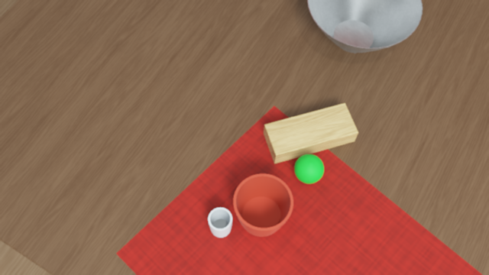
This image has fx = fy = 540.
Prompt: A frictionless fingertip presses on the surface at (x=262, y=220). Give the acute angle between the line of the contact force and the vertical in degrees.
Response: 0

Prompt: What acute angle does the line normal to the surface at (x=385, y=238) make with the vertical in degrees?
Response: 0

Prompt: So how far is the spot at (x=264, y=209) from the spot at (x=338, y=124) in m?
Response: 0.17

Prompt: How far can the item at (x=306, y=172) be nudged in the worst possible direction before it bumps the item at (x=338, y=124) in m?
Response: 0.01

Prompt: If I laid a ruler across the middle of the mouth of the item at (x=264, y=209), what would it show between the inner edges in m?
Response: 0.07

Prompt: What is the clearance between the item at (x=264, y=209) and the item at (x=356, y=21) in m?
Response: 0.23

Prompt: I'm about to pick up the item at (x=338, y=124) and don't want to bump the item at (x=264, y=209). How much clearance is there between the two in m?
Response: 0.05

